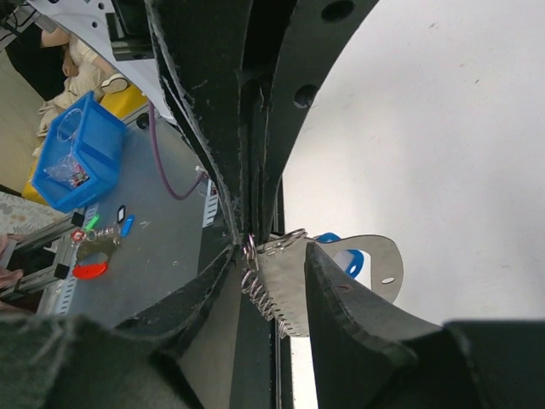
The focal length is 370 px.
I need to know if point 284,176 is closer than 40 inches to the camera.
yes

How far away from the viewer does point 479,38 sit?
Point 479,38 sits about 17.9 inches away.

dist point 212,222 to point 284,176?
It's about 5.4 inches.

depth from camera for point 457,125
16.4 inches or so.

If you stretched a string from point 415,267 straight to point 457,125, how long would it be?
Close to 6.9 inches.

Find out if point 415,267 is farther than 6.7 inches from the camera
yes

